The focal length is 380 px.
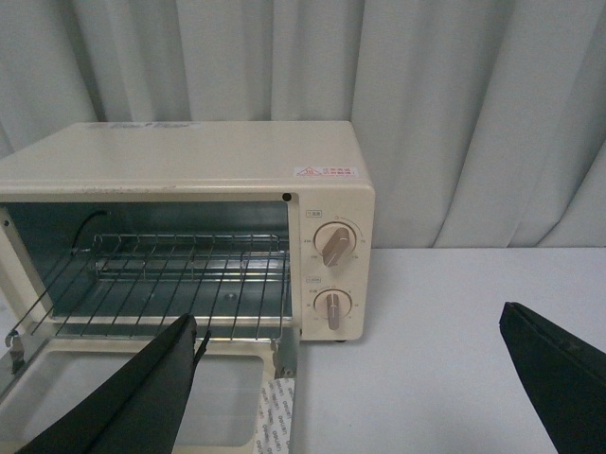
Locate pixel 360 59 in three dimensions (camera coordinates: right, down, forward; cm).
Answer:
(6.4, -19.5, 42.3)

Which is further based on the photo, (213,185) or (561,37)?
(561,37)

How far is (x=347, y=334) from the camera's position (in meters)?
0.384

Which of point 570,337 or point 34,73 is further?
point 34,73

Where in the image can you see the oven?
(188,171)

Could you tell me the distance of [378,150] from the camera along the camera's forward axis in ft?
1.595

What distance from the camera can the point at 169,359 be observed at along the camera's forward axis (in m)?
0.082

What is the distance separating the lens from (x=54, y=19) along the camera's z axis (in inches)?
15.79

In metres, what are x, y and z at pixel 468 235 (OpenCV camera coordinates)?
(0.243, 0.005, 0.555)

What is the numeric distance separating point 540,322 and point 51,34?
1.694 ft

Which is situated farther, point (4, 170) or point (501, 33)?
point (501, 33)

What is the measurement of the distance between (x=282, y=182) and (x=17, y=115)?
377 millimetres

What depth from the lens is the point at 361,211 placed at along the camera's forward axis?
30.6cm

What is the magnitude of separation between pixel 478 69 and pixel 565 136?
14.6cm

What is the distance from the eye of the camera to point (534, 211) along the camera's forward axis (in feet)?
1.753

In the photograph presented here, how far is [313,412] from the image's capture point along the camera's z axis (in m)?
0.347

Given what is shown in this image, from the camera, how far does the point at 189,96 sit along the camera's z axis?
1.469ft

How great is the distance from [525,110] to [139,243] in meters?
0.505
